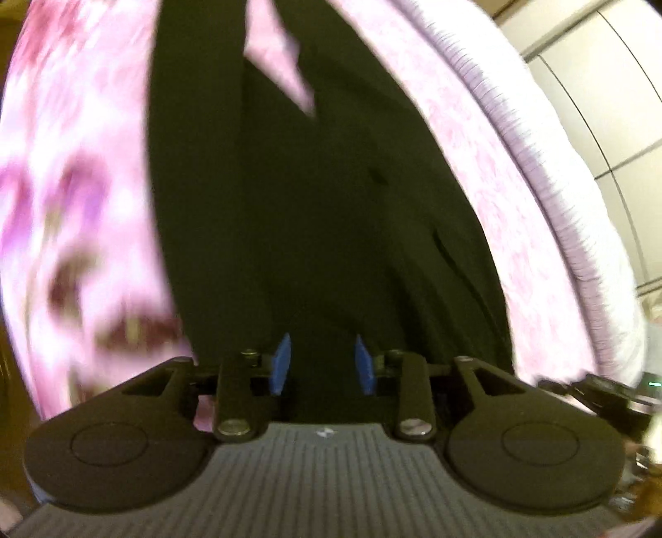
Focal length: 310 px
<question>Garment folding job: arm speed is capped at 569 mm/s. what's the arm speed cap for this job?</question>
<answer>The arm speed is capped at 569 mm/s.</answer>
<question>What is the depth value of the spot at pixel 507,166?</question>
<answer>Around 61.1 centimeters.</answer>
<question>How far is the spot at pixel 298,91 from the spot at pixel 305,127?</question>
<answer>Around 8.1 centimeters.</answer>
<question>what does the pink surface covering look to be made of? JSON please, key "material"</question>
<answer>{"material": "fabric"}</answer>
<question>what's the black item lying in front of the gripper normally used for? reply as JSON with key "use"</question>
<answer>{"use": "wearing as clothing"}</answer>
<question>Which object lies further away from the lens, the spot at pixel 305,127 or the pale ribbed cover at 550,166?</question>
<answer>The pale ribbed cover at 550,166.</answer>
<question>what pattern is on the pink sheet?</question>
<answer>floral print</answer>
